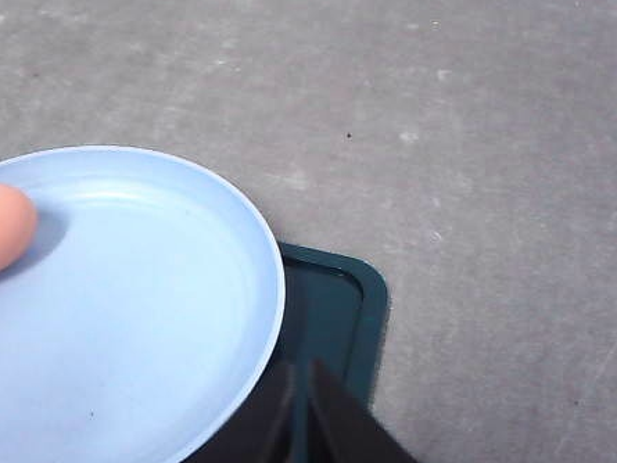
* **the point at (569, 150) farther than the point at (215, 289) by:** 11.4 cm
* **the point at (502, 72) farther than the point at (96, 179) by:** 14.0 cm
* **the point at (509, 11) farther than the point at (440, 347) by:** 24.3 cm
* **the point at (64, 404) distance from lens:** 26.8 cm
